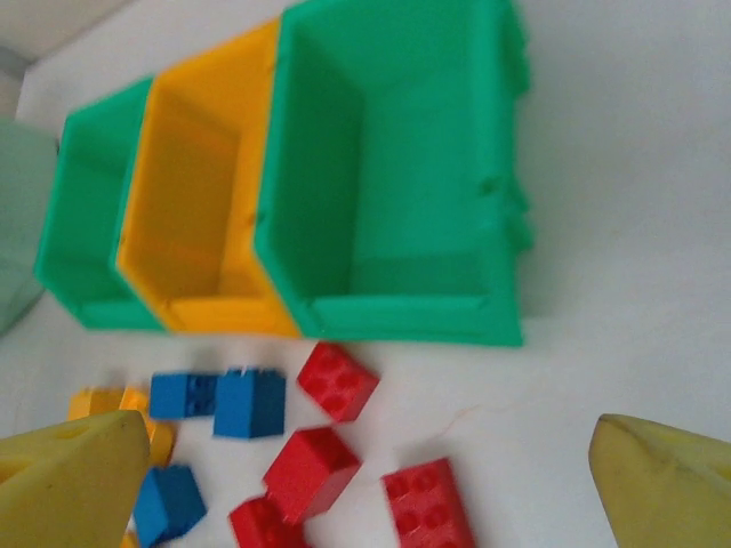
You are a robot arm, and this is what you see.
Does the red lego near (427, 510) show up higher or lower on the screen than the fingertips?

lower

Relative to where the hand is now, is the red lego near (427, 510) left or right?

right

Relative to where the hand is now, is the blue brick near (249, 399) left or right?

left

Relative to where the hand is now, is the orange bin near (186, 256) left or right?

left

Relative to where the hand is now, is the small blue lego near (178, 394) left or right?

left

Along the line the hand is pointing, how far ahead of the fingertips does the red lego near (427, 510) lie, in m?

approximately 0.068 m

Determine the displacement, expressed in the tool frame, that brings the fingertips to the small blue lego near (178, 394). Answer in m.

left by 0.128 m, down by 0.137 m, forward by 0.164 m

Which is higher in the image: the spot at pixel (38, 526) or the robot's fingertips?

the robot's fingertips

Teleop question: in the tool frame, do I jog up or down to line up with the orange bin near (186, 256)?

down

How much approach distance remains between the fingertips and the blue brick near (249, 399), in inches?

approximately 5.4 in

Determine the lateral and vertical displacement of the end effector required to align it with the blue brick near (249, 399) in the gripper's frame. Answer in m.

left by 0.071 m, down by 0.116 m

